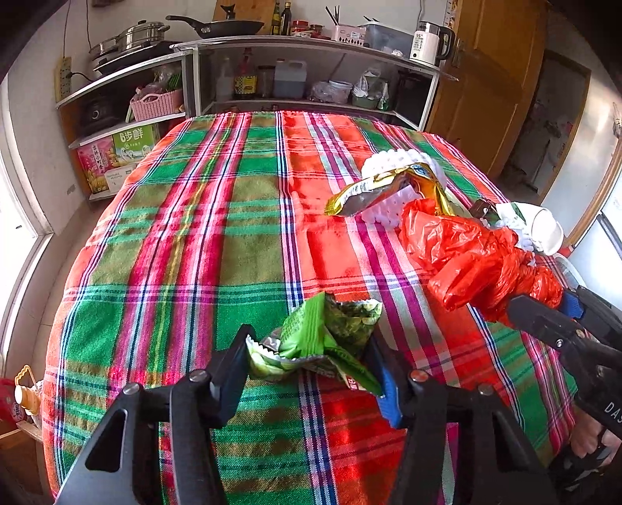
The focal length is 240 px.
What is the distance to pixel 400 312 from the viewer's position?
13.9cm

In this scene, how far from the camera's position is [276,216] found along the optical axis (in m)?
0.183

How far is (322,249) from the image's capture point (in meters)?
0.167

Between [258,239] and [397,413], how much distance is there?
13.9 cm

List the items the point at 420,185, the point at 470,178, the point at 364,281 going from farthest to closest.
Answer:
the point at 470,178 > the point at 364,281 > the point at 420,185

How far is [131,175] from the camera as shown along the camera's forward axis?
0.710 feet

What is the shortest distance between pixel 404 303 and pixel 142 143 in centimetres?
115.5

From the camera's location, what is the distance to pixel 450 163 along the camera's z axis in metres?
0.333

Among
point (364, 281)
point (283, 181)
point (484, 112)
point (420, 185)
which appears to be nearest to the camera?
point (420, 185)

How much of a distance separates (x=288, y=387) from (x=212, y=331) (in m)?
0.051

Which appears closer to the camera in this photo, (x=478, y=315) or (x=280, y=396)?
(x=280, y=396)

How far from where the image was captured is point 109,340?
0.334 feet

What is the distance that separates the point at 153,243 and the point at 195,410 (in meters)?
0.138

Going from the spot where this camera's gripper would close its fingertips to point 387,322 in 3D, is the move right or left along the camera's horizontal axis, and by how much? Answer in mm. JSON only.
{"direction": "right", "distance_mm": 48}

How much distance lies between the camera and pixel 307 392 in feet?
0.339

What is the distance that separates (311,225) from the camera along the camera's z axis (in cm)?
18.0

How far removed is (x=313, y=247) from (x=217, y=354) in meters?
0.102

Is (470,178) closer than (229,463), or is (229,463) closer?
(229,463)

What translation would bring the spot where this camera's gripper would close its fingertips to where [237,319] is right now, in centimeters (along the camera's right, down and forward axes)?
(-3.9, -0.5, -0.2)

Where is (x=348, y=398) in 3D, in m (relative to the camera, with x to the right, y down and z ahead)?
(0.020, 0.064, 0.104)

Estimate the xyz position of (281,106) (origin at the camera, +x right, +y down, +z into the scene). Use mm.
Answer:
(-133, -817, 1010)

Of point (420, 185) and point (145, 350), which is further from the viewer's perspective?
point (420, 185)

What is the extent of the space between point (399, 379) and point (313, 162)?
23.8cm

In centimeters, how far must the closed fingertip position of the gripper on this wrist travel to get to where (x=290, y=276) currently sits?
3.7

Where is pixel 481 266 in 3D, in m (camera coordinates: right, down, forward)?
(0.083, 0.000, 0.093)

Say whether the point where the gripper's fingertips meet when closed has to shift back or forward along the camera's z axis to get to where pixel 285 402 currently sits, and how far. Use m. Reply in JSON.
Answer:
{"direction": "back", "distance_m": 0.032}

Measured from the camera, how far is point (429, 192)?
12.7cm
